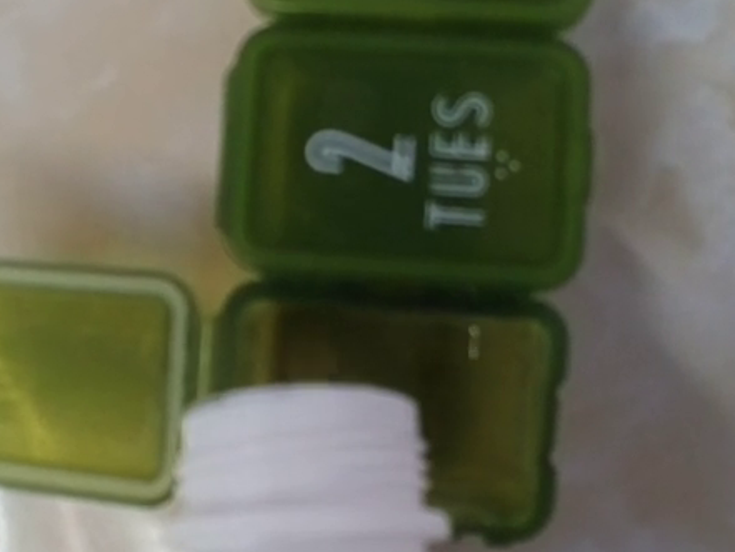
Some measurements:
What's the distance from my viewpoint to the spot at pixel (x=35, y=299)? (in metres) about 0.100 metres
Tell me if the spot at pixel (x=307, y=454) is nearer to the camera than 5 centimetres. no
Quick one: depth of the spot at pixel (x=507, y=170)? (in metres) about 0.092 metres
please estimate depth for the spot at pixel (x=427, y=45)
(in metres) about 0.093 metres
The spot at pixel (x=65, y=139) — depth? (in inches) about 4.7 inches
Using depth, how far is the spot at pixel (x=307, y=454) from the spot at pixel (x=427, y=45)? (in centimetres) about 4.7 centimetres
